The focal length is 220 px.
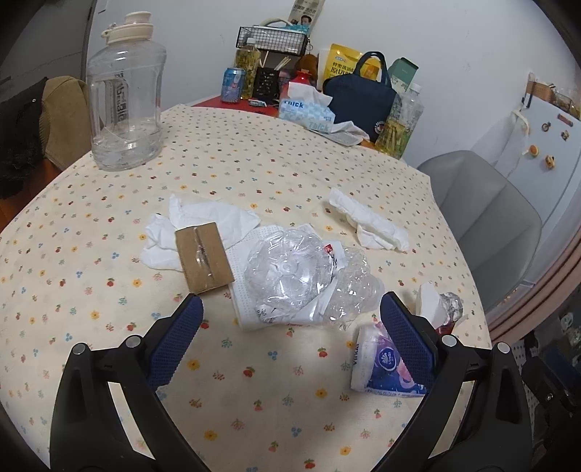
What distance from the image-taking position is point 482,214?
1.583 ft

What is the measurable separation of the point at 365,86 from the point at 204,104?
18.61 inches

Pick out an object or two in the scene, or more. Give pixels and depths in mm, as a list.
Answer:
- crushed plastic bottle (305, 272): 156 mm
- tissue pack (381, 367): 128 mm

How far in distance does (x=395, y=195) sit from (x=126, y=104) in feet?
1.486

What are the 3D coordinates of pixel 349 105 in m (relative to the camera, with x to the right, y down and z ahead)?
(0.172, -0.368, 0.554)

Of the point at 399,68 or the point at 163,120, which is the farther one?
the point at 399,68

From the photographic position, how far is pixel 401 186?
414 millimetres

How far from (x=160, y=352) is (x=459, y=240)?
73.3cm

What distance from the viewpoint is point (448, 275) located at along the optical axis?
250mm

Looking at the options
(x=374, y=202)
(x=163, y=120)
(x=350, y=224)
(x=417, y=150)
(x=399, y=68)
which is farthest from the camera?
(x=417, y=150)

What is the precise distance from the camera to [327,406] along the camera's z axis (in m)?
0.117

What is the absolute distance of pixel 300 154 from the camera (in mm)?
389

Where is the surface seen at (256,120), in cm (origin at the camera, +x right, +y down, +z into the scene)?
(-7.9, -26.0, 46.9)

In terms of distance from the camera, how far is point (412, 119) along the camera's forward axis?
0.474 metres

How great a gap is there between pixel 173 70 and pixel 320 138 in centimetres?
90.4

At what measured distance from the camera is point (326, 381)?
131mm

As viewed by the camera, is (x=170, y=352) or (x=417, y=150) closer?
(x=170, y=352)

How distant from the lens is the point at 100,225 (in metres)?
0.168
